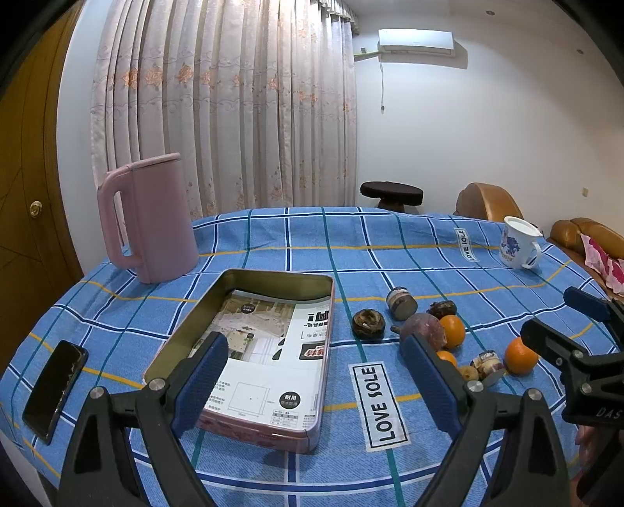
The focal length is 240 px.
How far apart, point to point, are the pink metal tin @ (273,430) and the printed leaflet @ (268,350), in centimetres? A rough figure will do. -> Just about 12 cm.
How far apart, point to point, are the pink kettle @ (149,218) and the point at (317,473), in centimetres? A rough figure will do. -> Just about 40 cm.
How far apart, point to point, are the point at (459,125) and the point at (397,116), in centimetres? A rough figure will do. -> Just about 70 cm.
